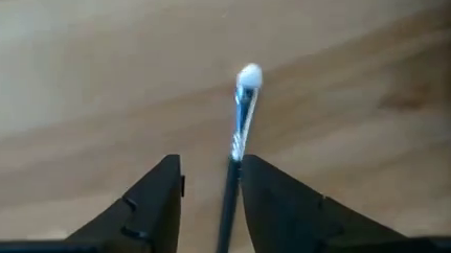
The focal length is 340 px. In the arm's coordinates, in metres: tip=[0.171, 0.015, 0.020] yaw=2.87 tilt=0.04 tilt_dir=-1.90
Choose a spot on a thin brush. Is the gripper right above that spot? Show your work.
Thin brush: at (248, 78)
Spot straight below the gripper: (209, 126)
Offset right in the image ≈ 0.015 m
Offset up in the image ≈ 0.021 m
Image right, in the arm's axes = (cos(yaw), sin(yaw)) = (cos(2.87), sin(2.87)) = (-0.963, 0.268)
Image up, in the arm's axes = (-sin(yaw), cos(yaw)) = (-0.268, -0.963)
Move = offset right * image right + offset up * image up = 0.015 * (-0.963, 0.268) + 0.021 * (-0.268, -0.963) = (-0.020, -0.016) m
Target = tip + move = (0.171, 0.015) + (-0.020, -0.016) = (0.151, -0.001) m
Length of the move = sqrt((-0.020)^2 + (-0.016)^2) = 0.026 m
Lined up (within 0.02 m)? 0.026 >= 0.02, so no
